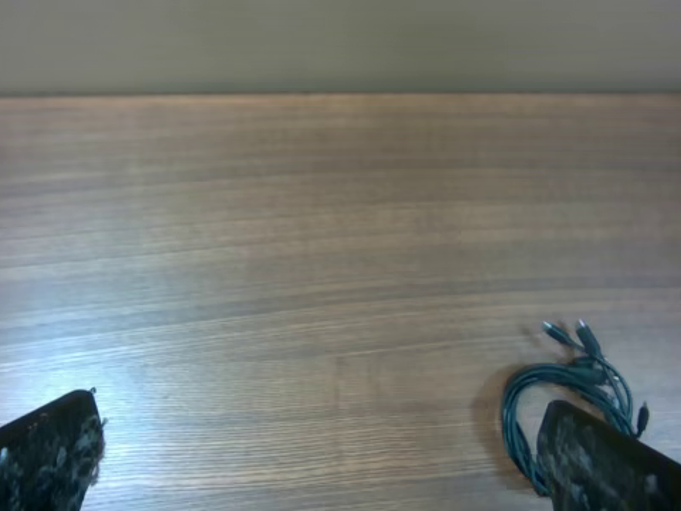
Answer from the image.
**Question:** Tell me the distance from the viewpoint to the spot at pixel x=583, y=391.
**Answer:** 40.7 centimeters

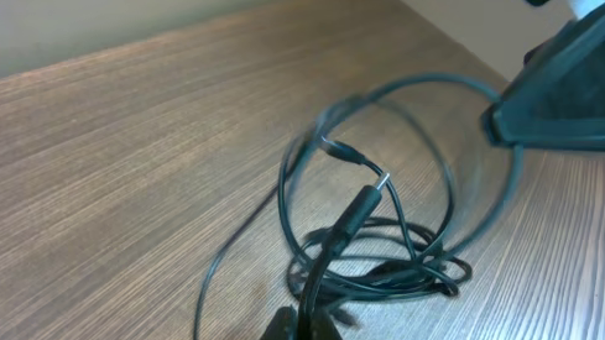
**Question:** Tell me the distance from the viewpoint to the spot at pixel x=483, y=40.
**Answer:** 83.9 centimeters

